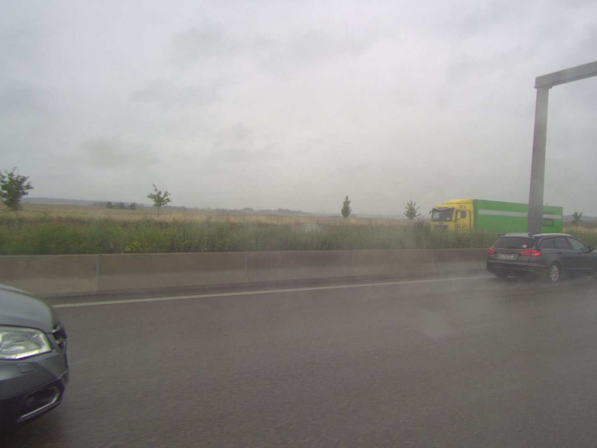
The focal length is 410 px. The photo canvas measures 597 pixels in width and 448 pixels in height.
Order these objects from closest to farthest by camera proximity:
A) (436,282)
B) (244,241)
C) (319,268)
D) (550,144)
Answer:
(436,282)
(244,241)
(319,268)
(550,144)

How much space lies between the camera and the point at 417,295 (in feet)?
28.4

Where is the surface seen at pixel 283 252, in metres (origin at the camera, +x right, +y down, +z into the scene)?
(-0.40, 0.76, 11.36)

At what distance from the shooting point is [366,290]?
357 inches

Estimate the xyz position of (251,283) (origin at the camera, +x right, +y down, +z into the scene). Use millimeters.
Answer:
(-1229, 1507, 10760)

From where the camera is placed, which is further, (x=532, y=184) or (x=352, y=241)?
(x=532, y=184)

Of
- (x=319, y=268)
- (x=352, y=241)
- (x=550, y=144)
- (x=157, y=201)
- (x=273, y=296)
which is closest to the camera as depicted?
(x=273, y=296)

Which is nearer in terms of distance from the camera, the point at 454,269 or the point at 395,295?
the point at 395,295

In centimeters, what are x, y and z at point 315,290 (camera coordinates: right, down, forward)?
(40, 143, 915)

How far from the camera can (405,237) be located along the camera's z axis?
14293 mm

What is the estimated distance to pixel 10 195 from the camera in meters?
29.2

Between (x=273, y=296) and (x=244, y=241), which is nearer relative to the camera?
(x=273, y=296)

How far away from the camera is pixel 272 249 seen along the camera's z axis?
37.0 feet

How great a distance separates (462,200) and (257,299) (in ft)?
98.1

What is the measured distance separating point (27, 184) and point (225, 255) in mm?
27278

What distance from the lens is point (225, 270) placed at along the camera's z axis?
10.5 meters

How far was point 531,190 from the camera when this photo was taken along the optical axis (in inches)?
743

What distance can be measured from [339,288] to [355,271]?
10.6 ft

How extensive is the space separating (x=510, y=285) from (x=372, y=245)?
13.6 feet

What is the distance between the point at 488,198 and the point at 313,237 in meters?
27.6

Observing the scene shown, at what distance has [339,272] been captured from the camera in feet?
39.6

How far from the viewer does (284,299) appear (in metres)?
8.07

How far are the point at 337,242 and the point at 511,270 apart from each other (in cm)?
495
